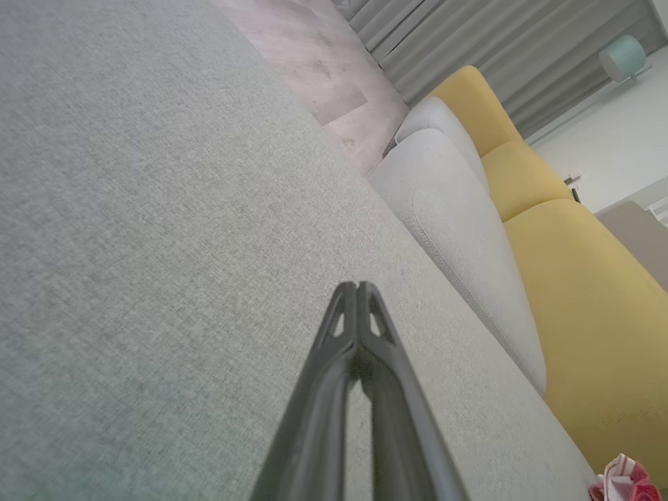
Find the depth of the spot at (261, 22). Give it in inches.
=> 59 inches
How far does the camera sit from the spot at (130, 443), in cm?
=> 11 centimeters
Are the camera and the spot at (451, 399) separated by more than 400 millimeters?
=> nope
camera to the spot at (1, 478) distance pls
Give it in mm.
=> 86 millimeters
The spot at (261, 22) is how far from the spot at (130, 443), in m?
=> 1.76 meters
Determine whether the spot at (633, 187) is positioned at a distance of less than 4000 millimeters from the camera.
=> yep
